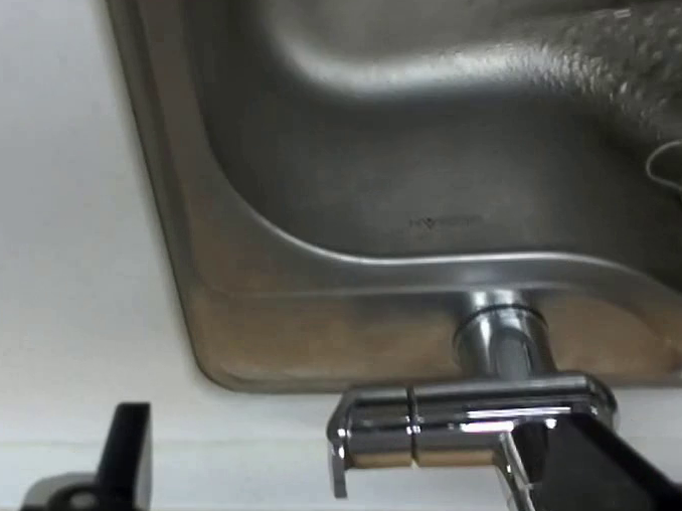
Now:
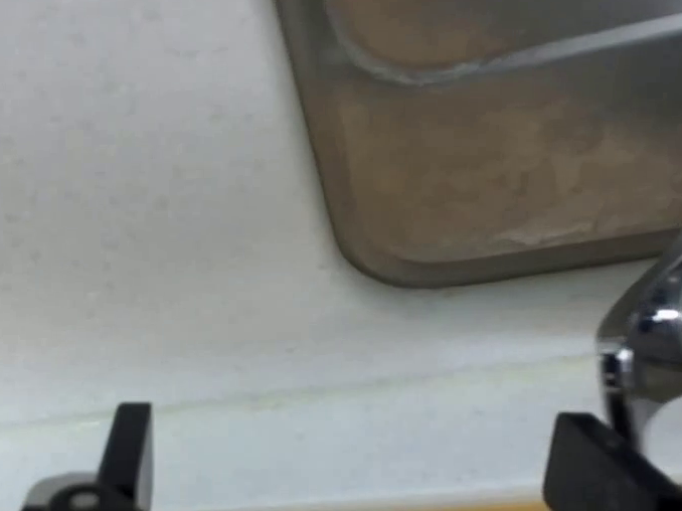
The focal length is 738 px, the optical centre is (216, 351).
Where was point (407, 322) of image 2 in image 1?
[233, 410]
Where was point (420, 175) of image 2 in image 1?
[239, 336]
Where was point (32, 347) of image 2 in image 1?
[11, 395]
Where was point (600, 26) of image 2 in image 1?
[321, 285]
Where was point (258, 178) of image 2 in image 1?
[153, 328]
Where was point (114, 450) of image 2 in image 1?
on the gripper
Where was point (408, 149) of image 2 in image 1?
[233, 323]
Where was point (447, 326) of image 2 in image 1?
[255, 415]
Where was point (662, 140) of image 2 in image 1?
[357, 337]
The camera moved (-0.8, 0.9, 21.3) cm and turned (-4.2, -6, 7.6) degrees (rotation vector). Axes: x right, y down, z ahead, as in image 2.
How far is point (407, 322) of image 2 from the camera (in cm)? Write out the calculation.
In image 1: (233, 410)
Lens distortion: small
With the camera's turn undone = (233, 410) rotated by (4.2, 6, -7.6) degrees = (315, 348)
Disparity in x = 315 - 407 = -92 px
Pixels from centre = 315 - 216 = 99 px
Depth = (focal length * move right - pixels from centre * move ahead) / disparity = (738 * (-0.8) - 99 * 21.3) / (-92) = (-590.4 - 2108.7) / (-92) = -2699.1 / (-92) = 29.3 cm
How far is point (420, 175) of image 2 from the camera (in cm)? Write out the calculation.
In image 1: (239, 336)
Lens distortion: small
With the camera's turn undone = (239, 336) rotated by (4.2, 6, -7.6) degrees = (311, 273)
Disparity in x = 311 - 420 = -109 px
Pixels from centre = 311 - 216 = 95 px
Depth = (focal length * move right - pixels from centre * move ahead) / disparity = (738 * (-0.8) - 95 * 21.3) / (-109) = (-590.4 - 2023.5) / (-109) = -2613.9 / (-109) = 24.0 cm
